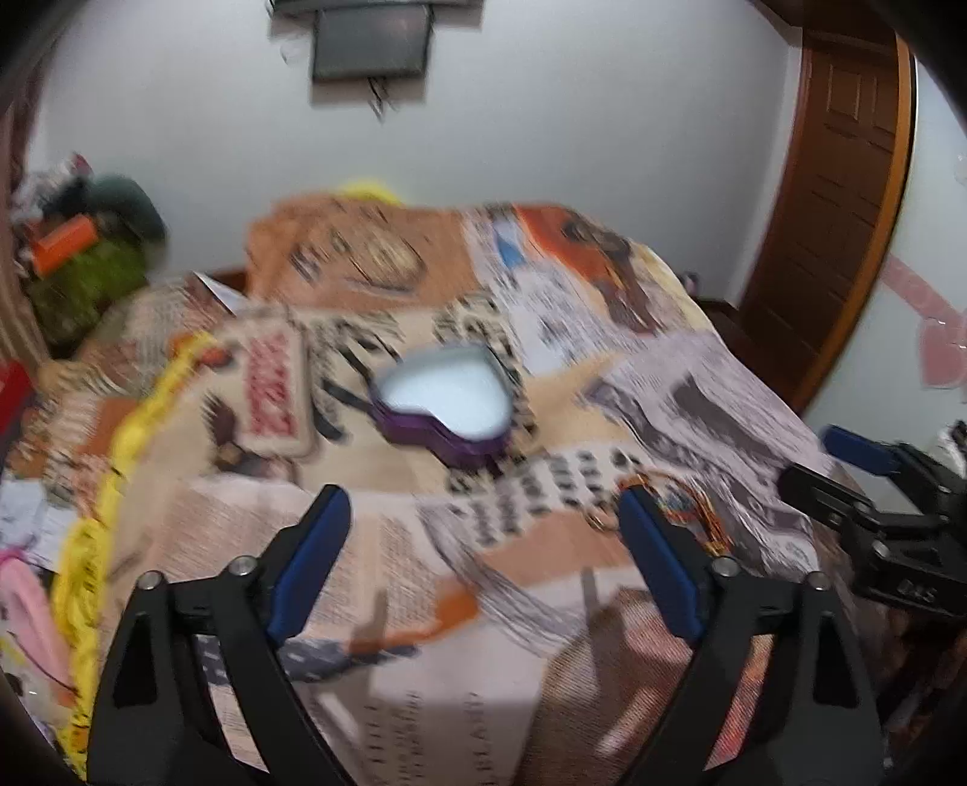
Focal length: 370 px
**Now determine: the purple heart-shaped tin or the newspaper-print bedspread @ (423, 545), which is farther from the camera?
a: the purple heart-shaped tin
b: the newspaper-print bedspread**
a

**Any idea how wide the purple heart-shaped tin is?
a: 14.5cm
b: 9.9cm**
b

